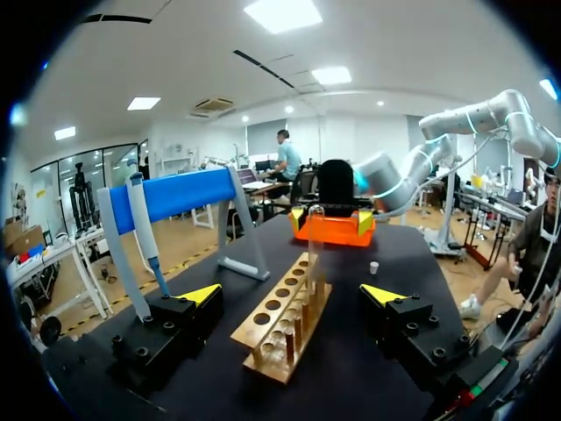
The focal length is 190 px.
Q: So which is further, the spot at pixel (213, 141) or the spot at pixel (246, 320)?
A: the spot at pixel (213, 141)
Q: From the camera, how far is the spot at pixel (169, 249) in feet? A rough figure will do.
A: 8 feet
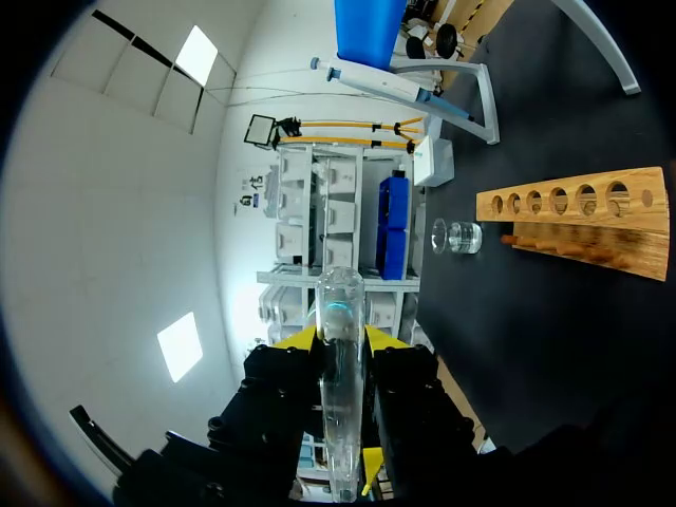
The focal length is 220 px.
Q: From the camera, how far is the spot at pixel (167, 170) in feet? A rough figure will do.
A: 5 feet
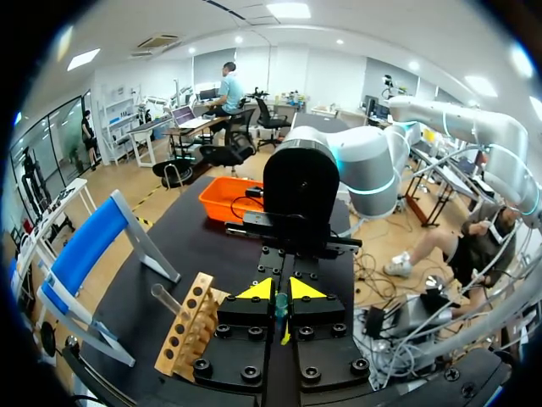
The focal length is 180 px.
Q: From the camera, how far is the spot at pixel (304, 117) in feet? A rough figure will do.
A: 7 feet
